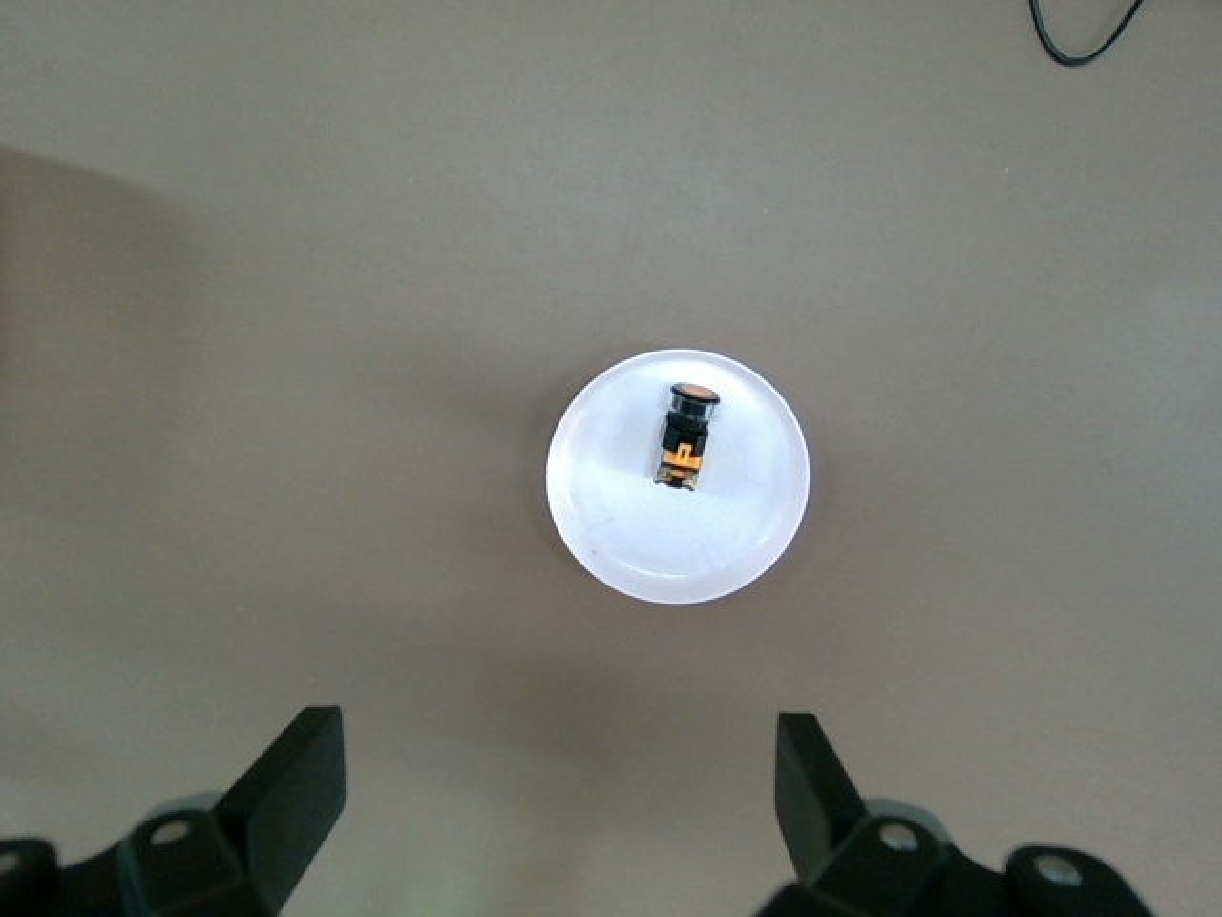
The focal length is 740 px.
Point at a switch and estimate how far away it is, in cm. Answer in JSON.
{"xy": [684, 436], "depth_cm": 49.7}
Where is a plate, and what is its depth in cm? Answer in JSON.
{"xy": [640, 545], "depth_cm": 54.5}
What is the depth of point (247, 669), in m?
0.565
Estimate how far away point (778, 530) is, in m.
0.535
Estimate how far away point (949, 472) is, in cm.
52.6
